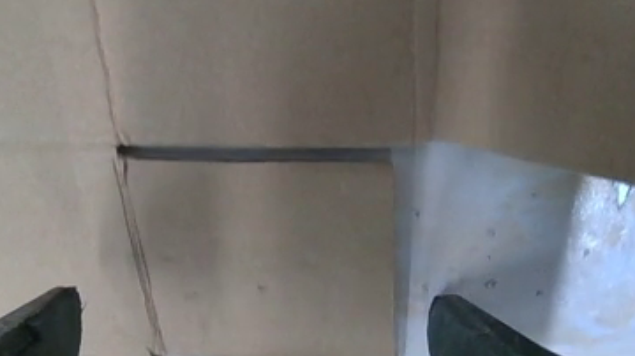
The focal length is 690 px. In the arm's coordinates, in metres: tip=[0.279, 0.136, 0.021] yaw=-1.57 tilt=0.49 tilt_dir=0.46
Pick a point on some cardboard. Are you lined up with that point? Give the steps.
Cardboard: pixel (267, 254)
Where the gripper would land: (260, 290)
Gap right in the picture ≈ 0.001 m
Gap up in the picture ≈ 0.009 m
Picture right, in the arm's axes = (cos(yaw), sin(yaw)) = (cos(-1.57), sin(-1.57)) = (0.001, -1.000)
Picture up, in the arm's axes = (-sin(yaw), cos(yaw)) = (1.000, 0.001)
Move = gap right × picture right + gap up × picture up = 0.001 × (0.001, -1.000) + 0.009 × (1.000, 0.001) = (0.009, -0.001) m
Target = tip + move = (0.279, 0.136) + (0.009, -0.001) = (0.288, 0.135) m
Distance to move = √(0.009² + (-0.001)²) = 0.009 m
Lined up (within 0.02 m)? 0.009 < 0.02, so yes
